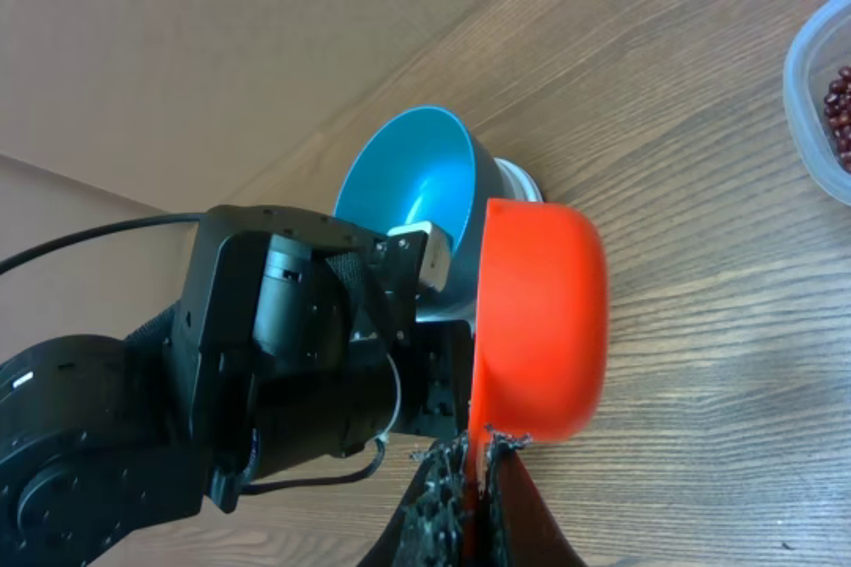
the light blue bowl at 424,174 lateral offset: 5.7 centimeters to the left
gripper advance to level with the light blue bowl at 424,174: 38.2 centimeters
